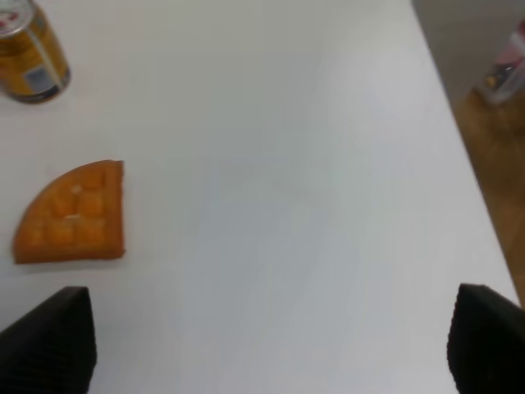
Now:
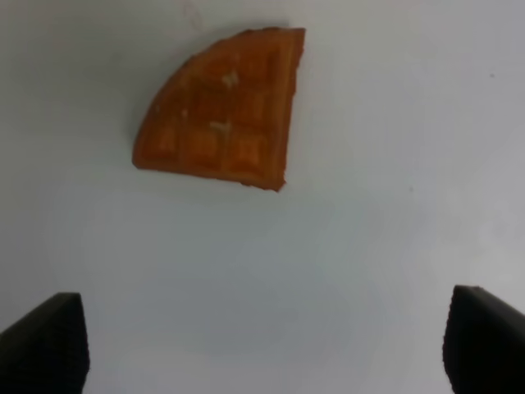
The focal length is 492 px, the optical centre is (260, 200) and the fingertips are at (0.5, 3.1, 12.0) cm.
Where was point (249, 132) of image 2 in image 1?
[94, 218]
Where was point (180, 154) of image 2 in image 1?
[46, 240]
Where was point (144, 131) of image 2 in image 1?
[22, 231]
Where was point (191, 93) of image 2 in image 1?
[50, 200]
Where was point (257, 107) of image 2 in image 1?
[97, 203]
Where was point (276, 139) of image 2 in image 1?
[113, 220]
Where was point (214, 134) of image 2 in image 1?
[69, 222]
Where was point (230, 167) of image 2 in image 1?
[82, 240]
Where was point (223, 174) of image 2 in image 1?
[78, 246]
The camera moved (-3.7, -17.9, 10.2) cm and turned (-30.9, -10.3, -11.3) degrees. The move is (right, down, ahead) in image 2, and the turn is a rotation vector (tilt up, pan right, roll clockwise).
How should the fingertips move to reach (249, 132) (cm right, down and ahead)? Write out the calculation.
Same point in image 1: (94, 218)
Lens distortion: small
Corrected for the turn = (94, 218) rotated by (30.9, 10.3, 11.3) degrees = (200, -93)
Shift in y = -93 - 132 = -225 px
Pixels from centre = -93 - 200 = -293 px
Depth = (focal length × move down - pixels from centre × move ahead) / shift = (492 × (-17.9) - (-293) × 10.2) / (-225) = (-8806.8 - (-2988.6)) / (-225) = -5818.2 / (-225) = 25.9 cm
Right of the camera = (x - centre x) × depth / focal length = (249 - 260) × 25.9 / 492 = -0.6 cm
Down from the camera = (y - centre y) × depth / focal length = (132 - 200) × 25.9 / 492 = -3.6 cm
Offset = (right, down, depth) - fingertips = (-0.6, -3.6, 25.9) - (0.5, 3.1, 12.0) = (-1.1, -6.7, 13.9) cm
Would the fingertips close on that exact spot? no
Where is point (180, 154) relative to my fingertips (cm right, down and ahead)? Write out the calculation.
Same point in image 1: (46, 240)
Lens distortion: small
Corrected for the turn = (46, 240) rotated by (30.9, 10.3, 11.3) degrees = (149, -75)
Shift in y = -75 - 154 = -229 px
Pixels from centre = -75 - 200 = -275 px
Depth = (focal length × move down - pixels from centre × move ahead) / shift = (492 × (-17.9) - (-275) × 10.2) / (-229) = (-8806.8 - (-2805)) / (-229) = -6001.8 / (-229) = 26.2 cm
Right of the camera = (x - centre x) × depth / focal length = (180 - 260) × 26.2 / 492 = -4.3 cm
Down from the camera = (y - centre y) × depth / focal length = (154 - 200) × 26.2 / 492 = -2.4 cm
Offset = (right, down, depth) - fingertips = (-4.3, -2.4, 26.2) - (0.5, 3.1, 12.0) = (-4.8, -5.5, 14.2) cm
Would the fingertips close on that exact spot? no
